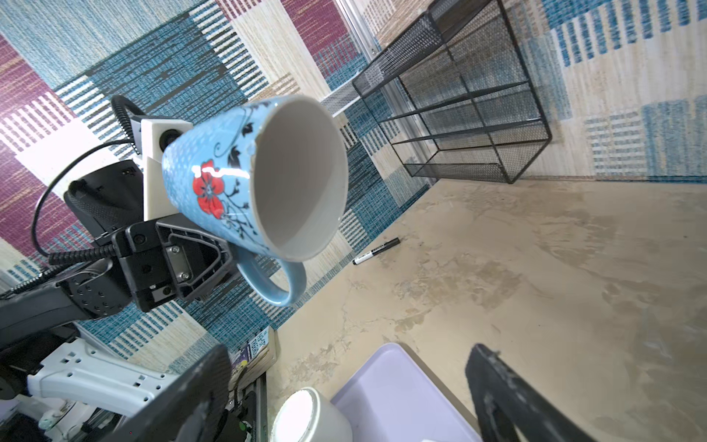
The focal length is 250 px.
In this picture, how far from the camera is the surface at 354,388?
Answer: 40.5 centimeters
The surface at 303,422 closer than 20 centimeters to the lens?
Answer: no
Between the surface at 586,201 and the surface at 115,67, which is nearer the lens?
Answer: the surface at 586,201
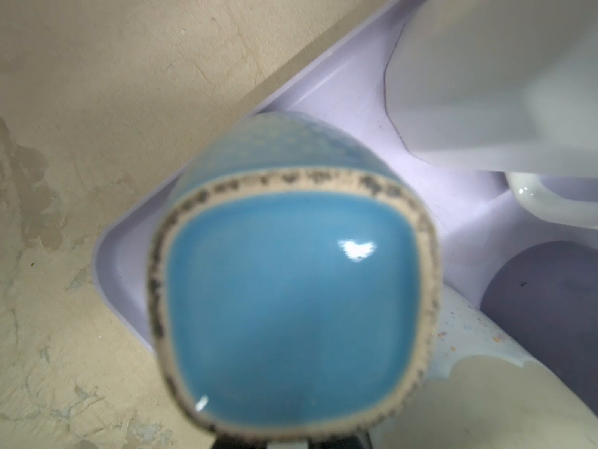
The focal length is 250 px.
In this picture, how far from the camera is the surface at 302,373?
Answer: 6.5 centimeters
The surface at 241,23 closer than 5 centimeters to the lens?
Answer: no
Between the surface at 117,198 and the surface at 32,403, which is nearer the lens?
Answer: the surface at 117,198
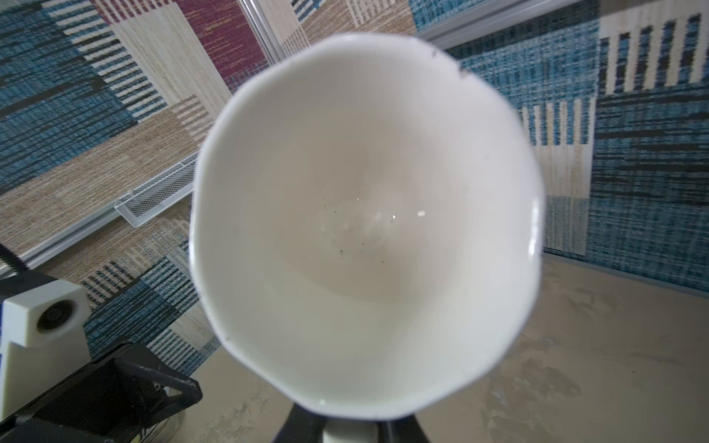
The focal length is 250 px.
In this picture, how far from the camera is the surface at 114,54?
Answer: 51.0 centimeters
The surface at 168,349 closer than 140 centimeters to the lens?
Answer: yes
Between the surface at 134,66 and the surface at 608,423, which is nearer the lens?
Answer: the surface at 608,423
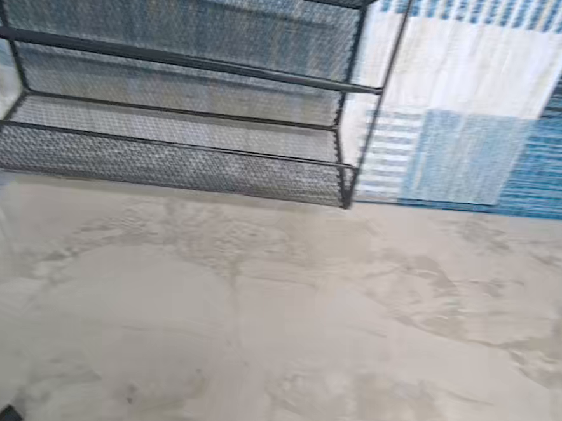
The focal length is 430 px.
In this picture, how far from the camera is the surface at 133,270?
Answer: 39.9 centimeters
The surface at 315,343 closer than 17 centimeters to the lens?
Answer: no
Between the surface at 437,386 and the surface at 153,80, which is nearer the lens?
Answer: the surface at 437,386
